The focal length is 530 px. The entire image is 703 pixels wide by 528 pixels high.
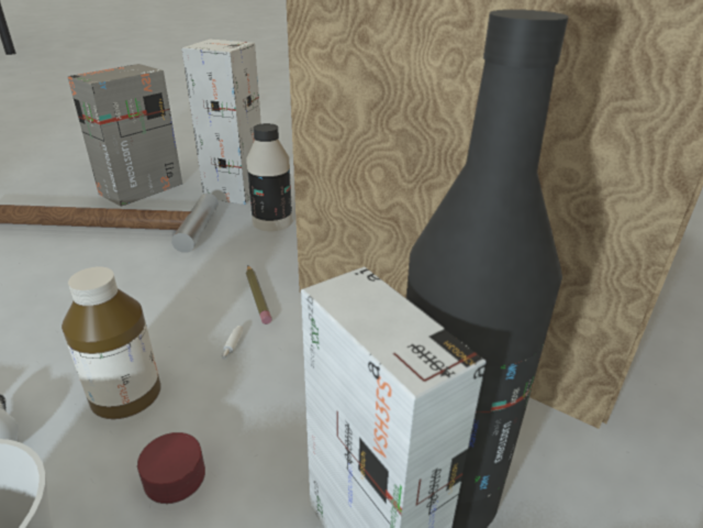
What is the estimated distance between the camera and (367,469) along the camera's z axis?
25.5cm

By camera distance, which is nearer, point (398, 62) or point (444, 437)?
point (444, 437)

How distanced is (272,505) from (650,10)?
372 mm

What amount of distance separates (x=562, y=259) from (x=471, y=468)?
160mm

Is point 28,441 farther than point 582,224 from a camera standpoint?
Yes

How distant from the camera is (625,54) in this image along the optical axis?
0.295 metres

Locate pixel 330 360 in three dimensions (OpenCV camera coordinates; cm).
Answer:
(-1.0, 4.6, 25.4)

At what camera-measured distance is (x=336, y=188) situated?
46.6 centimetres

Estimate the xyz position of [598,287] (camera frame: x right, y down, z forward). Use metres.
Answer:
(0.170, 0.016, 0.364)

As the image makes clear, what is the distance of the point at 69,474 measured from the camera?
14.64 inches

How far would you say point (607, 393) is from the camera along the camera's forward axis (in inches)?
15.55

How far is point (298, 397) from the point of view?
43.6 centimetres

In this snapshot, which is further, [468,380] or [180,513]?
[180,513]

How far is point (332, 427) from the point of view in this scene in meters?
0.277

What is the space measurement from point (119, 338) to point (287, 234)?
314mm

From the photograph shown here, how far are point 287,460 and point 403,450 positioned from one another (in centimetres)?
19.2

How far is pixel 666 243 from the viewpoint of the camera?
32.5cm
